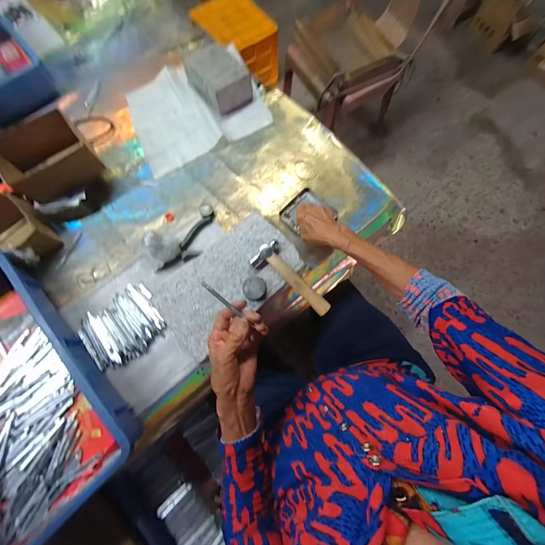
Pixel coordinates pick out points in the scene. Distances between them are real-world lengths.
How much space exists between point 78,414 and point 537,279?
161.6 cm

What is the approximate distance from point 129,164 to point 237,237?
361 mm

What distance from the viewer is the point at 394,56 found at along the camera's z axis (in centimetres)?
82.1

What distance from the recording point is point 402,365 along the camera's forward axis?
46.9 centimetres

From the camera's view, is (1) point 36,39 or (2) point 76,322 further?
(1) point 36,39

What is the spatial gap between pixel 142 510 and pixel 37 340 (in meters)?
0.497

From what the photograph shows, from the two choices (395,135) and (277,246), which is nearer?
(277,246)

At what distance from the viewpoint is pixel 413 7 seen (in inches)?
33.30

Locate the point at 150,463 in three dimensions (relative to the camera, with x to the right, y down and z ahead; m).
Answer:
(-0.316, 0.495, 0.634)

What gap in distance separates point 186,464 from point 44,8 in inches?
61.59

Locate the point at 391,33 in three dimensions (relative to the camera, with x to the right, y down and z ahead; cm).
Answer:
(44.8, -90.1, 92.3)

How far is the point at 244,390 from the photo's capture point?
12.38 inches

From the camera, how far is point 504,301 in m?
1.029

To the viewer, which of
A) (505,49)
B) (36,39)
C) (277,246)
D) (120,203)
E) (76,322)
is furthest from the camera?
(505,49)

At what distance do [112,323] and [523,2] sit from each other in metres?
2.677

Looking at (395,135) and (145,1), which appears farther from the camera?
(395,135)

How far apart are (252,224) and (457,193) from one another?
3.990ft

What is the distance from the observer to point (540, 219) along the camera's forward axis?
1.131 m

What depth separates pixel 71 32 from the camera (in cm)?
74.4

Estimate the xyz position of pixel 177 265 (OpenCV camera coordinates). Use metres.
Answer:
(-0.197, -0.014, 0.507)

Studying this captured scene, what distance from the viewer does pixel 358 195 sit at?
0.546 metres

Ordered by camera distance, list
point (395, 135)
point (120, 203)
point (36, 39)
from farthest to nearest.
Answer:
point (395, 135) > point (36, 39) > point (120, 203)

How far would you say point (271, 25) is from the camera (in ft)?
3.854
